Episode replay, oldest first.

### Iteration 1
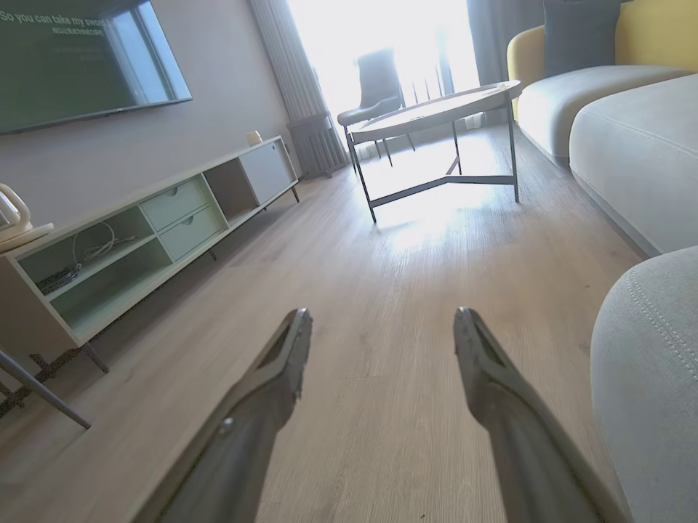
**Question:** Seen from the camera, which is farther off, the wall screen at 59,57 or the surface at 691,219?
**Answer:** the wall screen at 59,57

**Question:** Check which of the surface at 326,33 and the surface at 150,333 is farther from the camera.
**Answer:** the surface at 326,33

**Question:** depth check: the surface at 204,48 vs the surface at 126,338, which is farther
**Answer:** the surface at 204,48


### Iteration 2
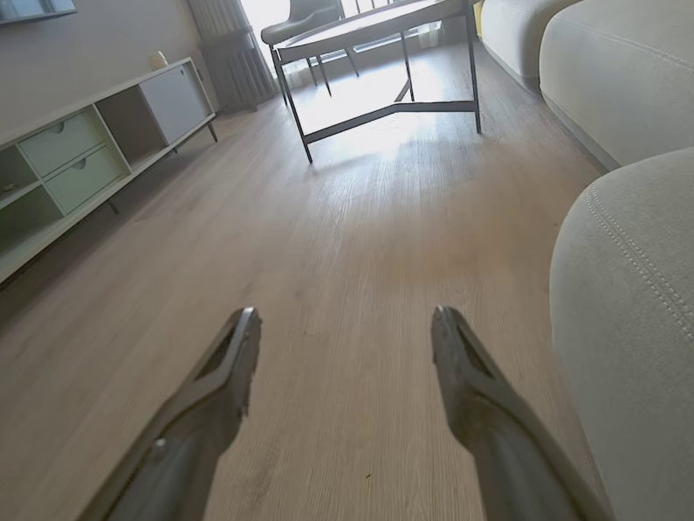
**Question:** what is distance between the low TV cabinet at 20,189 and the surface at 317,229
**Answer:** approx. 106 centimetres

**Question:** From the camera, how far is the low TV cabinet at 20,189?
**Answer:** approx. 144 centimetres

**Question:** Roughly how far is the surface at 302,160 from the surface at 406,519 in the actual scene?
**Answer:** approx. 151 centimetres

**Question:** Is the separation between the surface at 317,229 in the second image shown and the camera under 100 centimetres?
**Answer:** no

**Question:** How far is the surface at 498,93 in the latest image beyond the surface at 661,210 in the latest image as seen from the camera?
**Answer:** approx. 143 centimetres

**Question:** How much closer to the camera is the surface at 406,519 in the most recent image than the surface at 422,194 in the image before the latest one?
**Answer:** 138 centimetres

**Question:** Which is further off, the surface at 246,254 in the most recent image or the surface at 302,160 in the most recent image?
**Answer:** the surface at 302,160 in the most recent image

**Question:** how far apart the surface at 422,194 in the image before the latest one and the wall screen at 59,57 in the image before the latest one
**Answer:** approx. 184 centimetres

